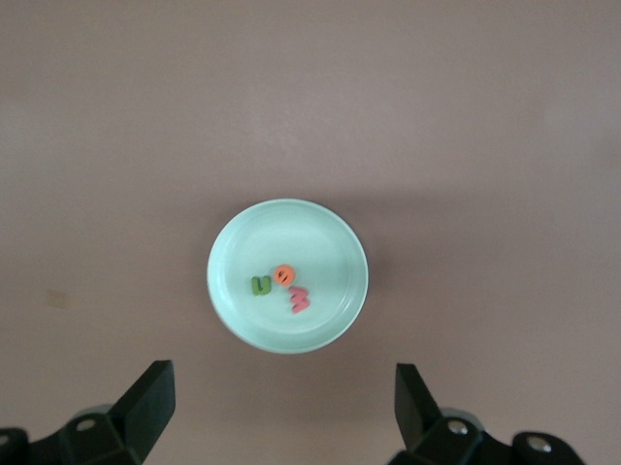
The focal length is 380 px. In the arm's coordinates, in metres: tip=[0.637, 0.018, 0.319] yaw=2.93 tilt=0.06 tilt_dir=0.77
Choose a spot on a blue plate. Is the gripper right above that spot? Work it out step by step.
Blue plate: at (294, 232)
Spot straight below the gripper: (310, 239)
Gap right in the picture ≈ -0.020 m
Gap up in the picture ≈ 0.008 m
Picture right, in the arm's axes = (cos(yaw), sin(yaw)) = (cos(2.93), sin(2.93)) = (-0.978, 0.210)
Picture up, in the arm's axes = (-sin(yaw), cos(yaw)) = (-0.210, -0.978)
Move = gap right * picture right + gap up * picture up = -0.020 * (-0.978, 0.210) + 0.008 * (-0.210, -0.978) = (0.018, -0.012) m
Goal = tip + move = (0.637, 0.018) + (0.018, -0.012) = (0.655, 0.006) m
Distance to move = sqrt(0.018^2 + (-0.012)^2) = 0.022 m
Lined up (within 0.02 m)? 0.022 >= 0.02, so no
